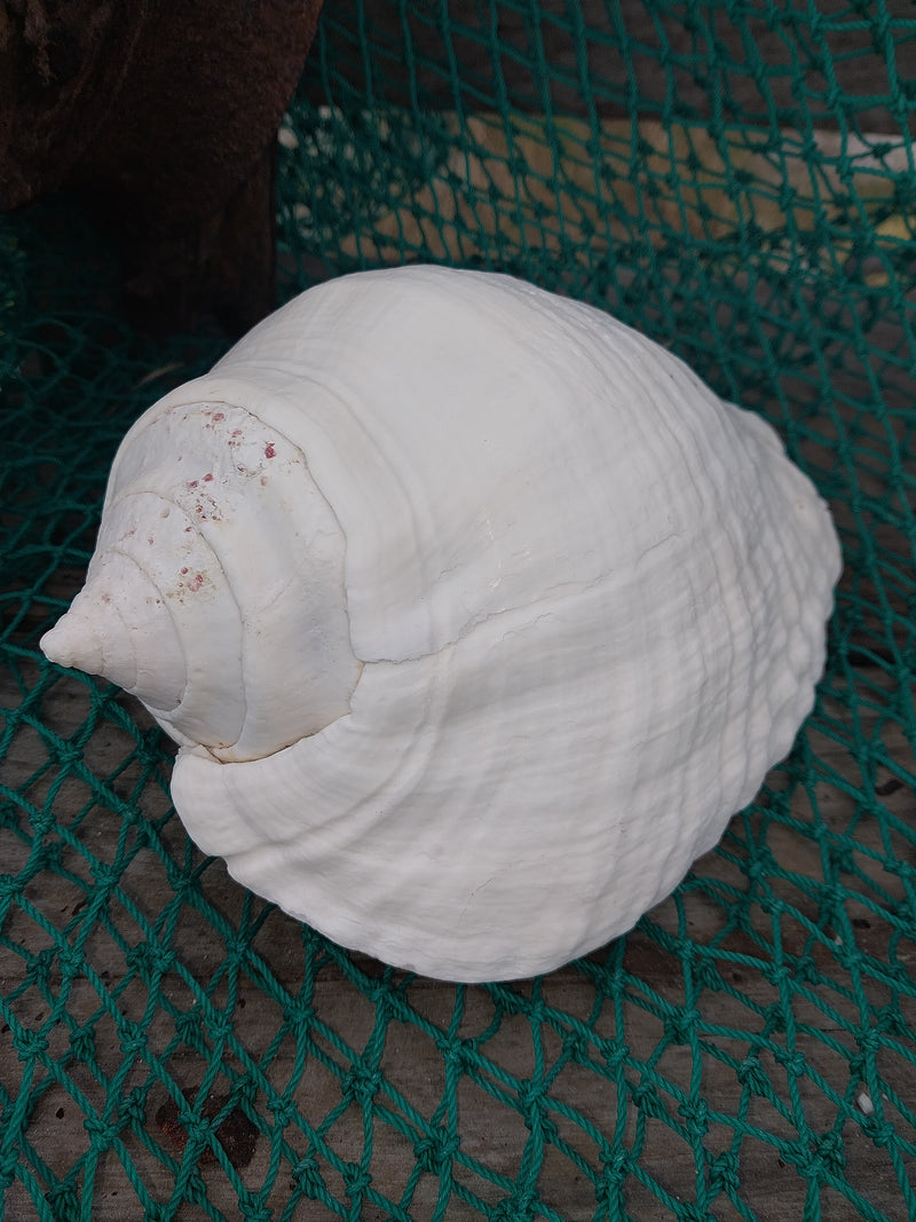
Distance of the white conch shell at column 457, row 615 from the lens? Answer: 25.2 cm
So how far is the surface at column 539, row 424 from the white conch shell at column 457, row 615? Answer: 4.8 cm
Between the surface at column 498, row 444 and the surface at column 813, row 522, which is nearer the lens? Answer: The surface at column 498, row 444
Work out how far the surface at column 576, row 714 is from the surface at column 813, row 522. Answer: 12.6 cm
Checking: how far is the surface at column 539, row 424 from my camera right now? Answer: 26.0 cm
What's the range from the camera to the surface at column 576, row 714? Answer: 26.2 cm
